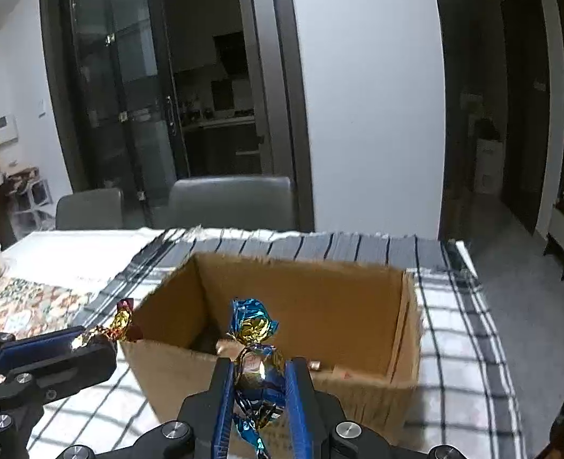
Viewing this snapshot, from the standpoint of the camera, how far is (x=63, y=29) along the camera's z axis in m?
1.49

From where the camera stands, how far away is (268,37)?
1382mm

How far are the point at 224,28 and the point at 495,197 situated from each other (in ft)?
11.22

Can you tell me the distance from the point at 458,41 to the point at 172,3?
10.671ft

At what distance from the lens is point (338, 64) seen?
4.038 feet

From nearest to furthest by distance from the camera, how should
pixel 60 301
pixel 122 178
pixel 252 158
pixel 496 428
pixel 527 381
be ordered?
pixel 496 428 → pixel 60 301 → pixel 527 381 → pixel 122 178 → pixel 252 158

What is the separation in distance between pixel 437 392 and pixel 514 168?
3.15 meters

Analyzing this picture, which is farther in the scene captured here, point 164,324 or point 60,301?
point 60,301

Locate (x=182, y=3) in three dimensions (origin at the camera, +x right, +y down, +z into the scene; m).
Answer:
(-1.086, -2.721, 3.106)

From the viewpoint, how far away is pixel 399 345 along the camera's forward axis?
0.28 metres

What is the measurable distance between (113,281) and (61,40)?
194.9 centimetres

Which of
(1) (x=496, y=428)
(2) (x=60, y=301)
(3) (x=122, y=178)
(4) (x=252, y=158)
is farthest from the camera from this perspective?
(4) (x=252, y=158)

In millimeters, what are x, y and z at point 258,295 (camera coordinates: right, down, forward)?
(-25, 71, 352)

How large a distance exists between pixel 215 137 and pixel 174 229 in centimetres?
294.4

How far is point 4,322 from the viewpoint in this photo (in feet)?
1.66

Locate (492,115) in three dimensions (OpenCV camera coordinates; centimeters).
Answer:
(221.8, -128.3, 284.0)

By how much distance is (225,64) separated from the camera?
11.297ft

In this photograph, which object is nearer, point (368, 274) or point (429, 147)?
point (368, 274)

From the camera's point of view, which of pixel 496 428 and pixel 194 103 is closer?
pixel 496 428

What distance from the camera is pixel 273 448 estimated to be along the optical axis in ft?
0.77

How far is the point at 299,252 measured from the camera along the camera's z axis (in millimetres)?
659

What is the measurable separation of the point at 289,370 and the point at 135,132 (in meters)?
1.93

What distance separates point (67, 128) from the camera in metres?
1.75
